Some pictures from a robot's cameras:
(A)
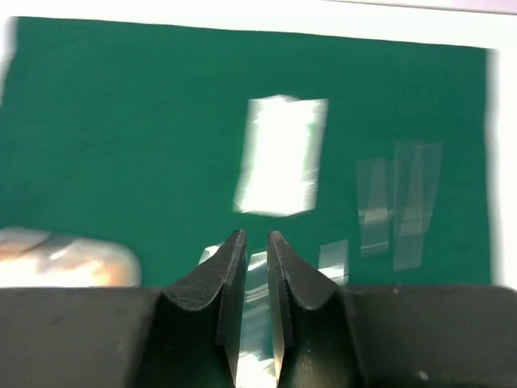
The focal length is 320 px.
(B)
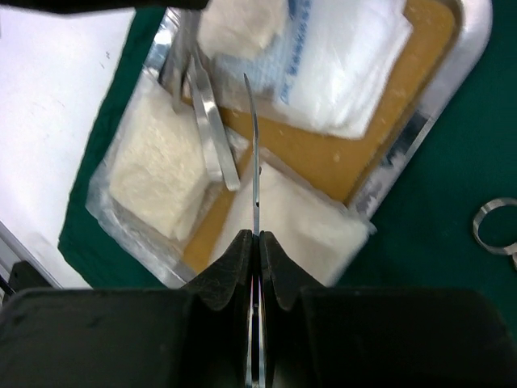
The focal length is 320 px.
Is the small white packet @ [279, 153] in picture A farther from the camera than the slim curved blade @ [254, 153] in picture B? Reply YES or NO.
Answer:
YES
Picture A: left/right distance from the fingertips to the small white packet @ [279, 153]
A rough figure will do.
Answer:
right: 0.03 metres
